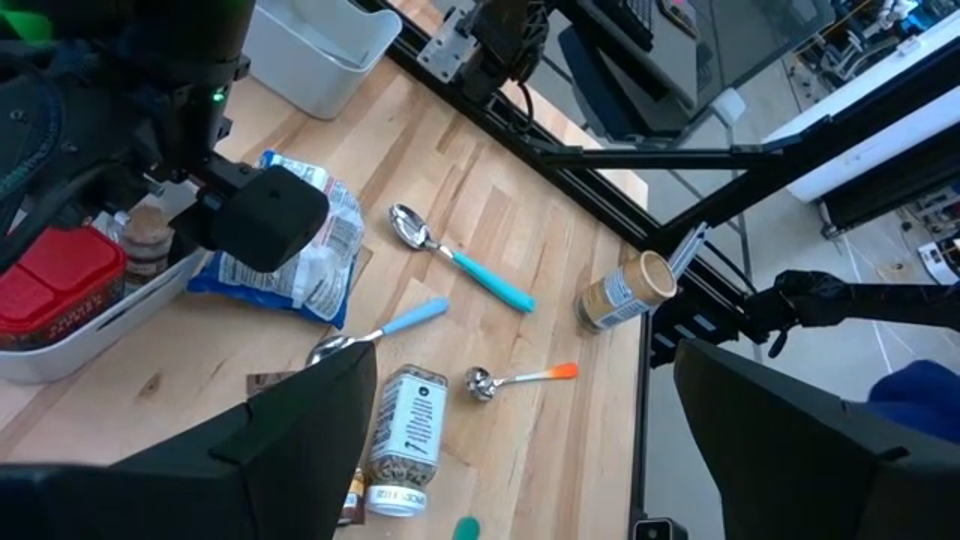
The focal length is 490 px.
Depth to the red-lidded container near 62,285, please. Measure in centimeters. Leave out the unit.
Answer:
25.0
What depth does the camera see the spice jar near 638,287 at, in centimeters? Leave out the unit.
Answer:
54.2
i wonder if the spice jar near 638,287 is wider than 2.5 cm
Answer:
Yes
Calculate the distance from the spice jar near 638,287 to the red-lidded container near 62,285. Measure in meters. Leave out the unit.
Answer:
0.488
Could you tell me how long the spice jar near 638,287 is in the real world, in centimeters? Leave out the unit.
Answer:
12.5
